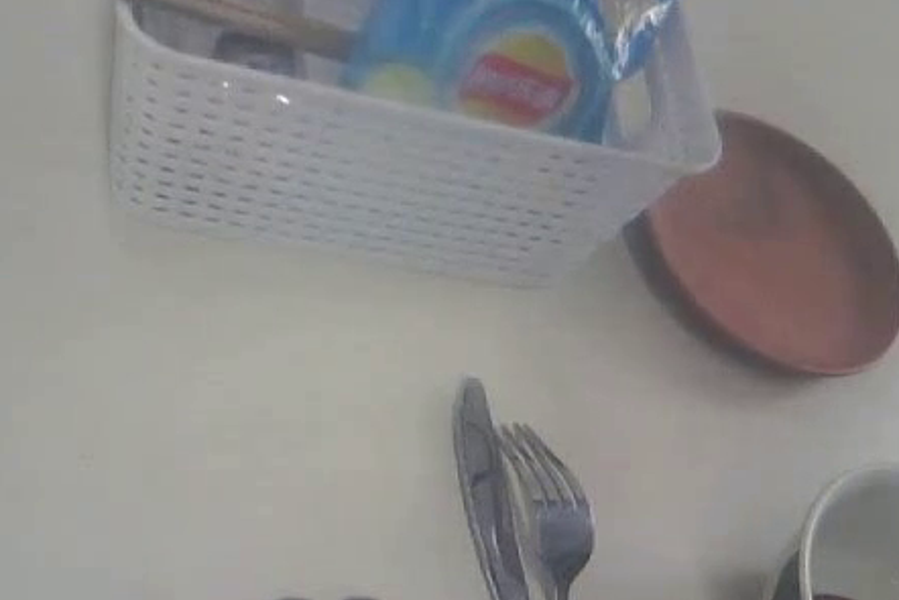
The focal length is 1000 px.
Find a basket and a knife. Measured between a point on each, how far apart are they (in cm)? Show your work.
Basket: pixel (226, 149), depth ≈ 34.7 cm
Knife: pixel (485, 485), depth ≈ 37.4 cm
Gap across the image ≈ 15.1 cm
Depth gap = 37.4 - 34.7 = 2.7 cm
Total distance = √(gap across the image² + depth gap²) = √(15.1² + 2.7²) = 15.3 cm
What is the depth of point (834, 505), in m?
0.376
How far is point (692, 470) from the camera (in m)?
0.426
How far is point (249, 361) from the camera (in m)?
0.380
